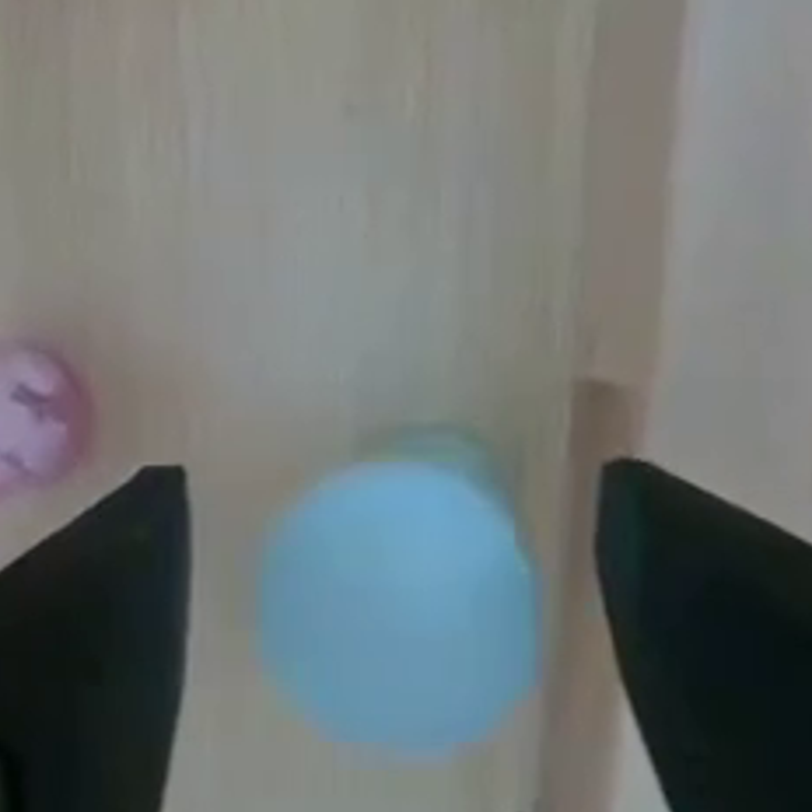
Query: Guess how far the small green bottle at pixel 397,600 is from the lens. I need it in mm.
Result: 93
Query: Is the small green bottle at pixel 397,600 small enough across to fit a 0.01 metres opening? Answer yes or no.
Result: no
